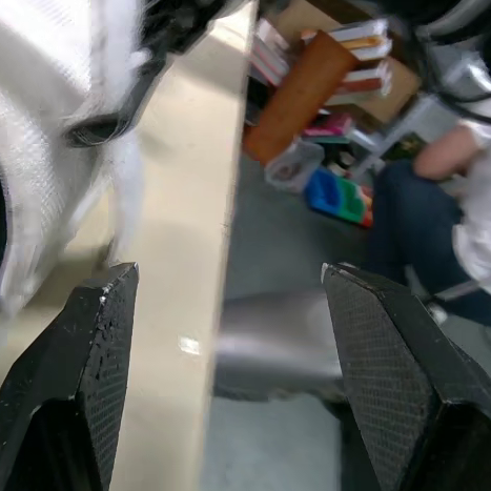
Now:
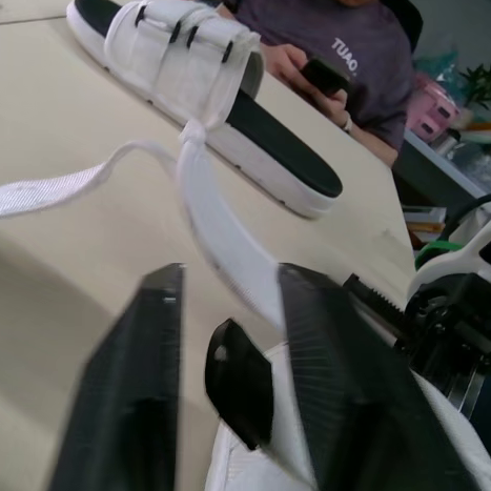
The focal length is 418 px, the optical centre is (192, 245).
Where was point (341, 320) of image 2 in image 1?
on the gripper
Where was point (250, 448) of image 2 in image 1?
moved
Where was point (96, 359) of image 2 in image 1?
on the gripper
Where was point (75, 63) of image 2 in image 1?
out of view
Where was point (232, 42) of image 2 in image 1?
out of view
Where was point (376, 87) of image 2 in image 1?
out of view
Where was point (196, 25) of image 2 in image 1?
out of view
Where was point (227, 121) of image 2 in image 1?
out of view
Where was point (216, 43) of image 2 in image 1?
out of view
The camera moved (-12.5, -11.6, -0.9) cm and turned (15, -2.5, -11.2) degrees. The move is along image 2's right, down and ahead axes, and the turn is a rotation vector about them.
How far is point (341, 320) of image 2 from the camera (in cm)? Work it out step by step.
In image 1: it moves with the camera, so can't triangulate
Depth: about 7.1 cm
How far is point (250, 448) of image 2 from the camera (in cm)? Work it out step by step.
In image 1: it moved, so can't triangulate
Depth: about 8.3 cm
